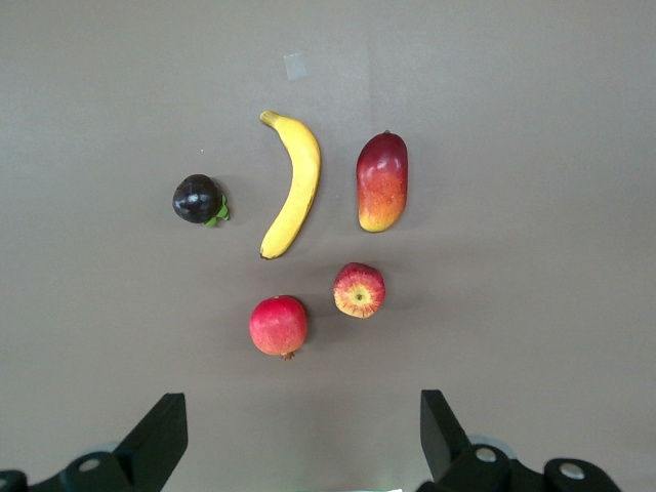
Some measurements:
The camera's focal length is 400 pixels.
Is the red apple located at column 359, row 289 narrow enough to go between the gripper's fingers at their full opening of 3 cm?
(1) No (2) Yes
1
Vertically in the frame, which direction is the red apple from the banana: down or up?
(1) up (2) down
2
